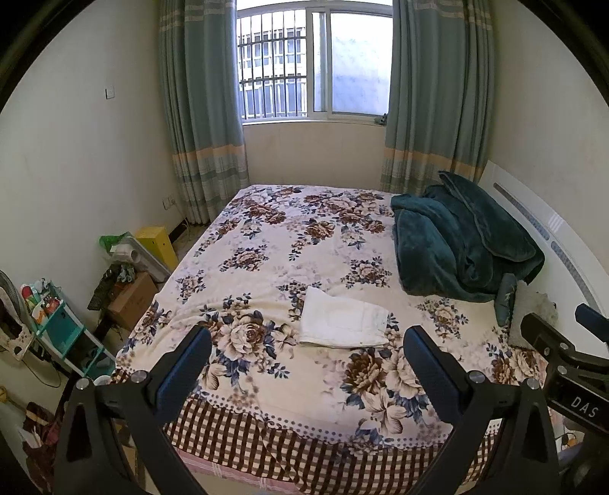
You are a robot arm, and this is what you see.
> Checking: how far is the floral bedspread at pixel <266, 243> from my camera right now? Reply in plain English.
The floral bedspread at pixel <266, 243> has a depth from the camera of 116.6 cm.
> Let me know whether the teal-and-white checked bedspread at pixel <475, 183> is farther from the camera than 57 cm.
I'd need a view that shows the teal-and-white checked bedspread, and this one doesn't.
